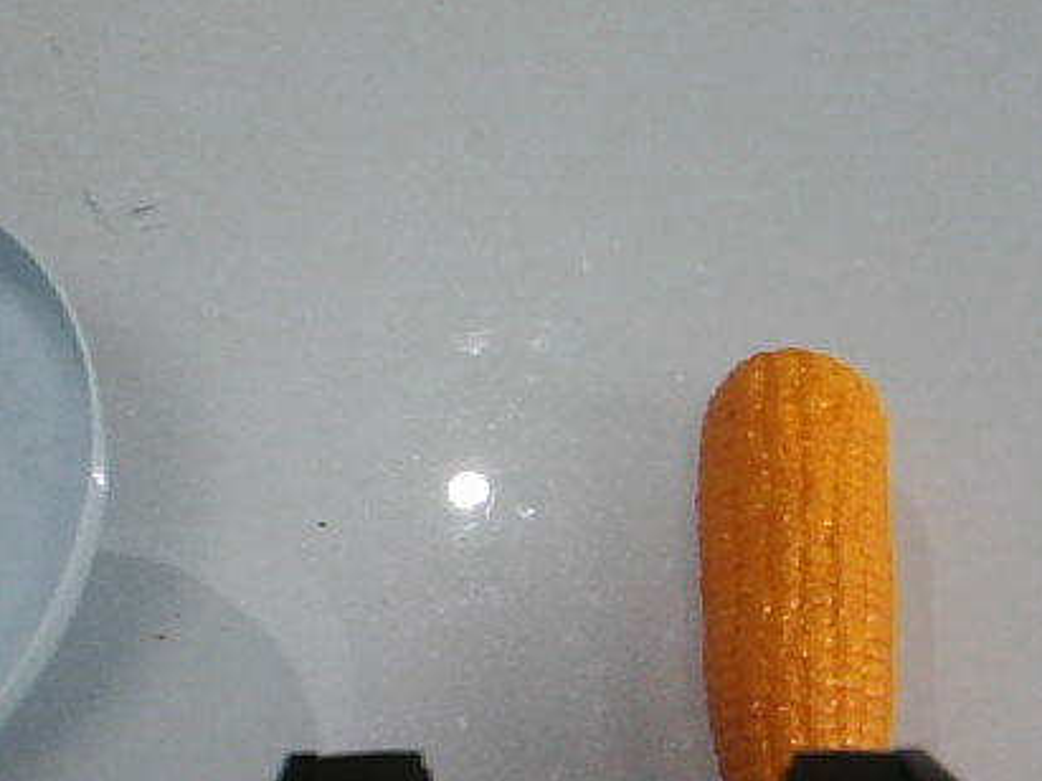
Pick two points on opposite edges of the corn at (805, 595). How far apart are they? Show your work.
Real size ≈ 4.7 cm
Edges: (702, 600), (892, 591)
Size in the image = sqrt((892 - 702)^2 + (600 - 591)^2) = 190 px
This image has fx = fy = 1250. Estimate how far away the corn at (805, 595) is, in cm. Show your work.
Distance from the camera = focal length * real size / size in the image = 1250 * 4.7 / 190 = 30.9 cm
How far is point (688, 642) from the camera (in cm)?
34.5
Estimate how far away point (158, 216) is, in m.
0.452
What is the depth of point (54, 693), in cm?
36.4
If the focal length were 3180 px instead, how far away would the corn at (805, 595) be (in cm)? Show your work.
Distance from the camera = focal length * real size / size in the image = 3180 * 4.7 / 190 = 78.7 cm
